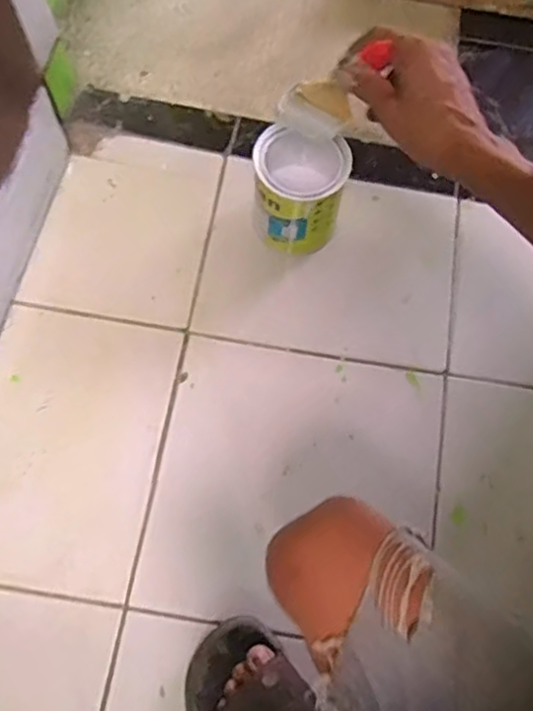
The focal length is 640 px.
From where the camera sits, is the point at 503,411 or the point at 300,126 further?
the point at 503,411

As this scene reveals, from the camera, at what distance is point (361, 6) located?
0.961 m

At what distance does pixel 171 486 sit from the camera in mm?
693

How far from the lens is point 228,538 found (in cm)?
67.5

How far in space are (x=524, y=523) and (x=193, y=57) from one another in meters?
0.768

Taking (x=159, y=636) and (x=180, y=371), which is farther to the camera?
(x=180, y=371)

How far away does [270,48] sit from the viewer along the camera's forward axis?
0.944 metres

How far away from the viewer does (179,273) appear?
2.589ft

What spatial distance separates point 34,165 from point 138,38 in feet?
1.098

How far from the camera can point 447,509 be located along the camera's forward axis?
2.320 feet

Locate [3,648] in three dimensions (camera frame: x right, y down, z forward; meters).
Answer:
(-0.258, 0.287, 0.632)

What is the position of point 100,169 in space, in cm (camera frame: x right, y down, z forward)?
(-21.3, -23.8, 83.2)

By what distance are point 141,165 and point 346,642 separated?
2.095ft

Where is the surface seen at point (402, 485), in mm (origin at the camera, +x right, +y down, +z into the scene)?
(151, 145, 711)

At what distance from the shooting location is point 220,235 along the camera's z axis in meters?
0.804

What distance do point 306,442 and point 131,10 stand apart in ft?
2.335

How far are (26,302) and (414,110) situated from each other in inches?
19.55

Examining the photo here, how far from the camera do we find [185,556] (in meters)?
0.670

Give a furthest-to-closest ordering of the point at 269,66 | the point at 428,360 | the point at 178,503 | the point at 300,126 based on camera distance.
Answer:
the point at 269,66 → the point at 428,360 → the point at 178,503 → the point at 300,126

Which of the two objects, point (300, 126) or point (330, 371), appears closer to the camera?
point (300, 126)

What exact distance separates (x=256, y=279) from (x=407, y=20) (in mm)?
475

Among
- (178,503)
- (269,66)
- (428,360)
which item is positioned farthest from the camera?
(269,66)

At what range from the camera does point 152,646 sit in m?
0.639
